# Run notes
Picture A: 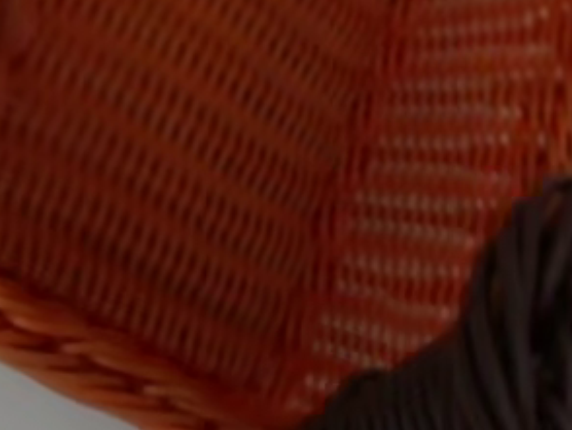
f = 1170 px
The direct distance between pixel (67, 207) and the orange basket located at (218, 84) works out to 72 millimetres.
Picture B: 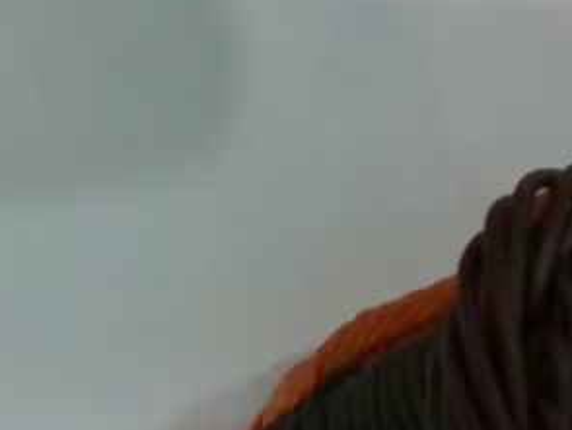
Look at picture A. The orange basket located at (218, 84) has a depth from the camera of 399 millimetres.
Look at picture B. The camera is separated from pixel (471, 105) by 429 millimetres.
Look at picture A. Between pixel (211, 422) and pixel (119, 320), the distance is 80 millimetres.
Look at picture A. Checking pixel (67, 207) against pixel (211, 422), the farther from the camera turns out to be pixel (67, 207).
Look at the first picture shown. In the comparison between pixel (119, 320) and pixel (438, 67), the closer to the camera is pixel (119, 320).
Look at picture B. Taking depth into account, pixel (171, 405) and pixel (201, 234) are 55 millimetres apart.
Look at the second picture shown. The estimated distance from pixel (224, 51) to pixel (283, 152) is 38 millimetres.
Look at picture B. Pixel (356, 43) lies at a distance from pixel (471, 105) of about 52 millimetres.
